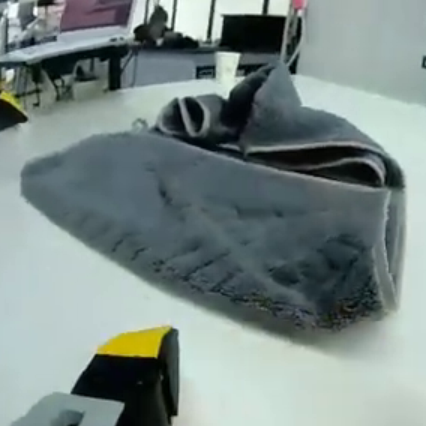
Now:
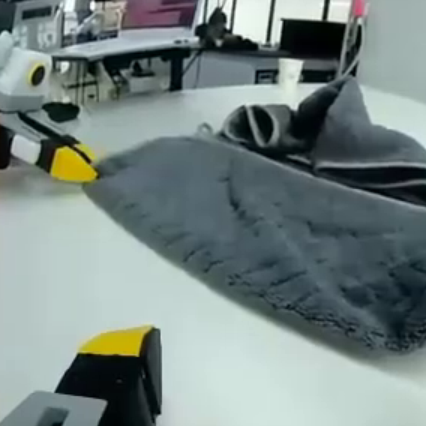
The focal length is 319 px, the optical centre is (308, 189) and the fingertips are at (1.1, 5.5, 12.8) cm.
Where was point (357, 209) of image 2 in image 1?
[286, 190]
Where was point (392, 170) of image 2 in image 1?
[322, 150]
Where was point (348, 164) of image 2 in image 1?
[277, 147]
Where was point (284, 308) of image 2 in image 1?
[209, 291]
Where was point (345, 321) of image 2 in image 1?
[271, 301]
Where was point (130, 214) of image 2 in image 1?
[62, 209]
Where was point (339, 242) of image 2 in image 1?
[265, 223]
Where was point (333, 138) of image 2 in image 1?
[262, 123]
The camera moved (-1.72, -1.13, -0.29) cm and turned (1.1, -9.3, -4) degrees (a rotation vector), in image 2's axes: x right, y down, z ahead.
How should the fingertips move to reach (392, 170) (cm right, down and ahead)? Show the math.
Match in image 1: (322, 150)
Lens distortion: too large to triangulate
Depth ~ 29.7 cm
Right of the camera ~ 8.0 cm
Down from the camera ~ -1.9 cm
Offset = (right, down, depth) - fingertips = (8.0, -1.9, 29.7) - (1.1, 5.5, 12.8) = (6.9, -7.4, 16.9) cm
Between the fingers? no
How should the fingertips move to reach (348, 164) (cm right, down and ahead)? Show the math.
Match in image 1: (277, 147)
Lens distortion: too large to triangulate
Depth ~ 30.7 cm
Right of the camera = (x - centre x) * depth / focal length = (348 - 308) * 30.7 / 319 = 3.8 cm
Down from the camera = (y - centre y) * depth / focal length = (164 - 189) * 30.7 / 319 = -2.4 cm
Offset = (right, down, depth) - fingertips = (3.8, -2.4, 30.7) - (1.1, 5.5, 12.8) = (2.7, -7.9, 17.9) cm
Between the fingers? no
